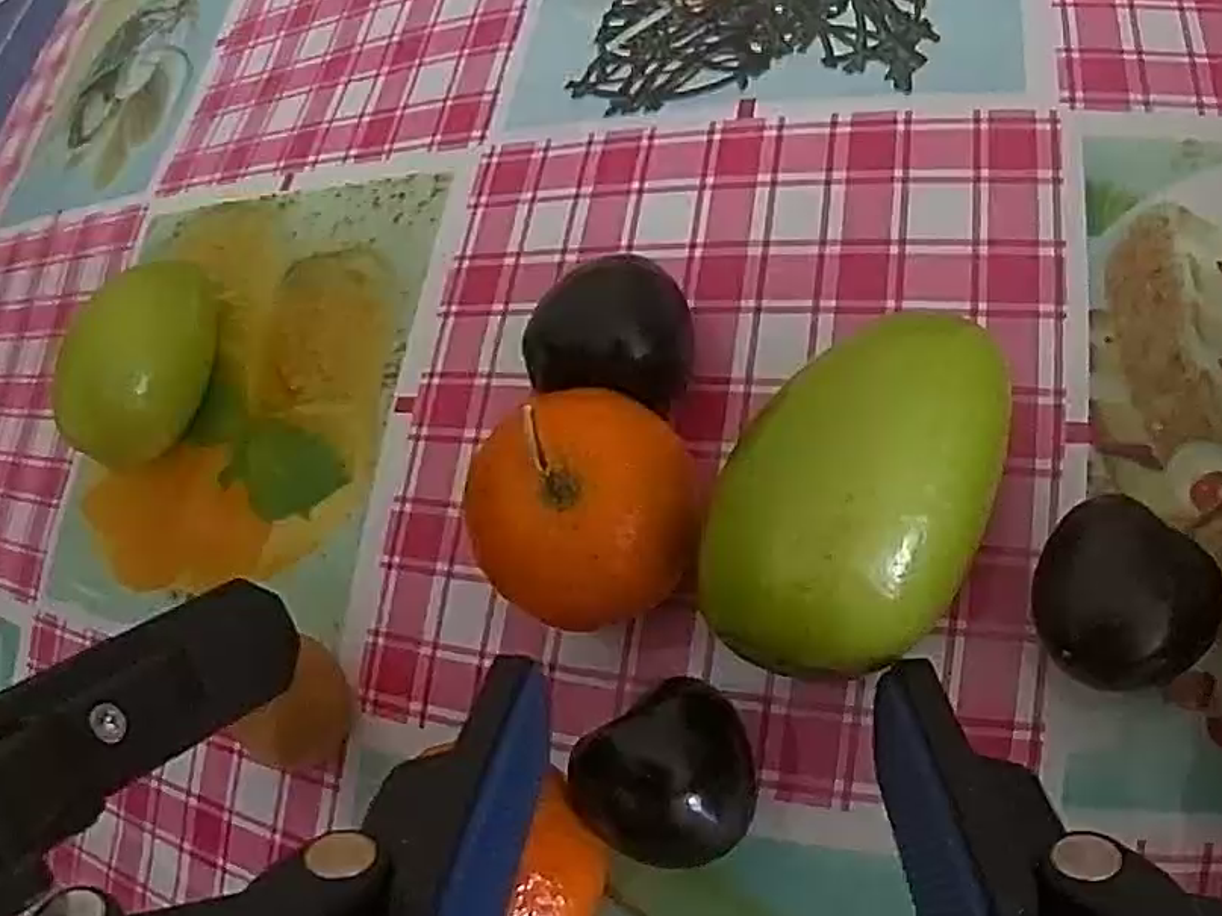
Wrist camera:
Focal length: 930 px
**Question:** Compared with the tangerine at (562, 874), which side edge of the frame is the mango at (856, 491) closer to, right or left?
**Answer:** right

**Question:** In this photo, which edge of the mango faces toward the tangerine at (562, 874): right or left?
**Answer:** left

